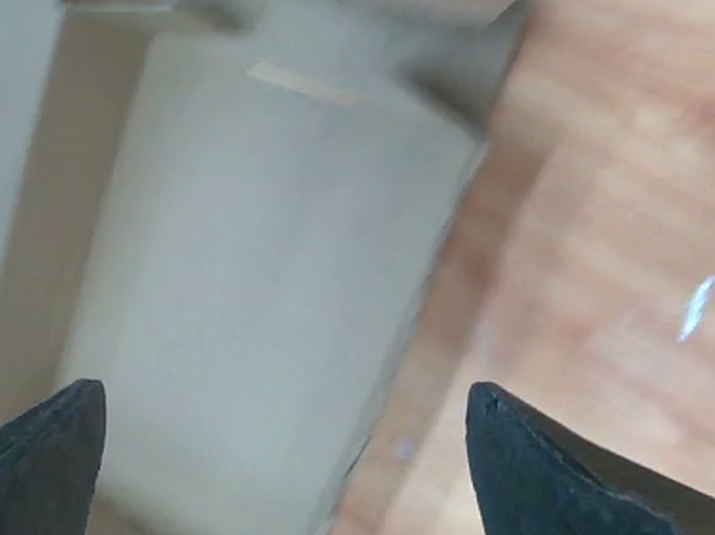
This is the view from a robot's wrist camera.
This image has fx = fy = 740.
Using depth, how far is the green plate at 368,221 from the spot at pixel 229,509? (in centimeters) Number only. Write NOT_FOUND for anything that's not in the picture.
NOT_FOUND
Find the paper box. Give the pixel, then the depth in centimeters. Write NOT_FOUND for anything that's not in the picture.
241,286, 37.5 cm
